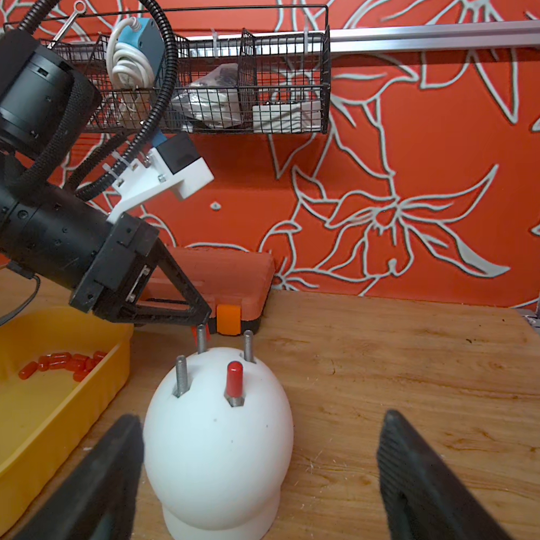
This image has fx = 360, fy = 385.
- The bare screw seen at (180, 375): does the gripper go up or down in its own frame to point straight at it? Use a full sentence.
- For pointing at the bare screw seen at (180, 375), the required vertical shift in gripper coordinates is down.
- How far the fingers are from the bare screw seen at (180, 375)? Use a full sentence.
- The separation between the fingertips and the bare screw seen at (180, 375) measures 20.3 centimetres.
